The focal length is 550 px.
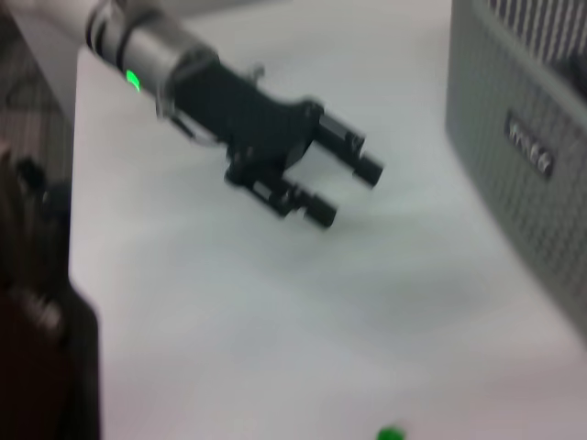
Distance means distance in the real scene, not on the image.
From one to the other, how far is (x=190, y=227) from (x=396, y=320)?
0.629 feet

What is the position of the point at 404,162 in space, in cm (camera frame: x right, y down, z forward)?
(9.2, -5.3, 49.2)

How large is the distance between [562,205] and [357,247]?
153 mm

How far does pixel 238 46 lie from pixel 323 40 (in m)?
0.099

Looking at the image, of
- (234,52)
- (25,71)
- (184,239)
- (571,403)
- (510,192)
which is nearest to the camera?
(571,403)

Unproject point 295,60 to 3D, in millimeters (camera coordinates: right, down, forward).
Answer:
(-4, -180, 619)

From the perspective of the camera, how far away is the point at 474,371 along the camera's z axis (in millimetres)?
359

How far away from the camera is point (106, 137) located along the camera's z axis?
0.569 m

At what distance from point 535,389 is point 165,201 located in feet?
1.078

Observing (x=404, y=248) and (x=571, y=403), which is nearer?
(x=571, y=403)

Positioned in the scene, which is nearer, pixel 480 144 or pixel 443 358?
pixel 443 358

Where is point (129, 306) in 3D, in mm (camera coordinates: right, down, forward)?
(-130, 65, 427)

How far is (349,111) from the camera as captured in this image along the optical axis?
0.548m

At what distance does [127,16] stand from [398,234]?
24.8cm

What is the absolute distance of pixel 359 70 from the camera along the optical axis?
0.593 metres

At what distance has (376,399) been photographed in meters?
0.355

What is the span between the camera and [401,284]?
0.408 metres

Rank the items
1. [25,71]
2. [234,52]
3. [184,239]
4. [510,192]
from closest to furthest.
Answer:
[510,192], [184,239], [234,52], [25,71]

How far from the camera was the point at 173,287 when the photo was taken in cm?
43.3

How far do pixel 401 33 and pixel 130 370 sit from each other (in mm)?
459

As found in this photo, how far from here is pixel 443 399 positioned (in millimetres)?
350

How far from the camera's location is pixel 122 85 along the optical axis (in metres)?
0.628

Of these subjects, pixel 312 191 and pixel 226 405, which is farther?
pixel 312 191
